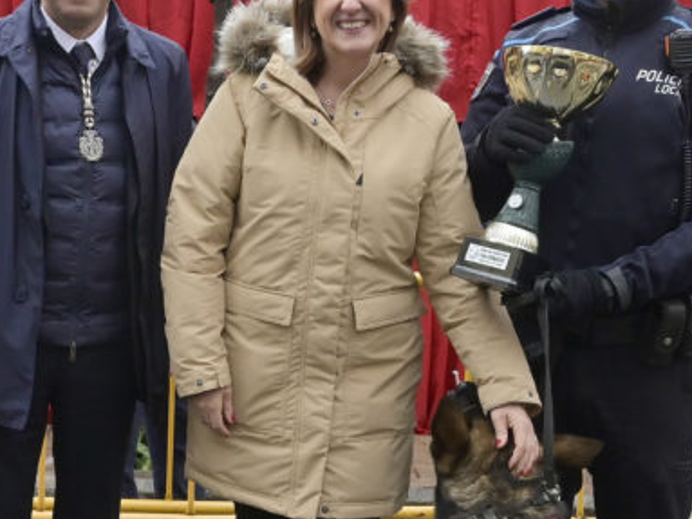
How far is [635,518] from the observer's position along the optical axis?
386cm

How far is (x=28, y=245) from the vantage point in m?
3.66

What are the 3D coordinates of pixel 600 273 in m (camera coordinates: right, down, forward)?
(0.61, 0.04, 3.65)

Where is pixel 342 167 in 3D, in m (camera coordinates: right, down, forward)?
(-0.01, -0.22, 3.62)

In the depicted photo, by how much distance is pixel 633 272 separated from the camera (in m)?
3.65

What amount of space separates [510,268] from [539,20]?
0.91 m

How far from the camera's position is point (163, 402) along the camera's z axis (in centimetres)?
402

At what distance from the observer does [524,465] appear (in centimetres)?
351

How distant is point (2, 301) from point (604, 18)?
1.67 meters

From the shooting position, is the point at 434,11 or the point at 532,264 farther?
the point at 434,11

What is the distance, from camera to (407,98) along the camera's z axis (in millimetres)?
3714

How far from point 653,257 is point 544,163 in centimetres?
36

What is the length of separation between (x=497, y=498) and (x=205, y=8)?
5537mm

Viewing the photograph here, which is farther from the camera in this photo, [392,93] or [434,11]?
[434,11]

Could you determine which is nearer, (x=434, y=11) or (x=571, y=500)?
(x=571, y=500)

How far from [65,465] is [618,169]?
1.61 meters

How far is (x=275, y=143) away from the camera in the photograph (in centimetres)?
365

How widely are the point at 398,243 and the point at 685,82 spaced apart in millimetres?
826

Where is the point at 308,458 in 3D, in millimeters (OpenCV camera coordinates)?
(-93, 485, 3617)

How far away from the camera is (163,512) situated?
18.1ft

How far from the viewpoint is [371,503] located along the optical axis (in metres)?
3.65
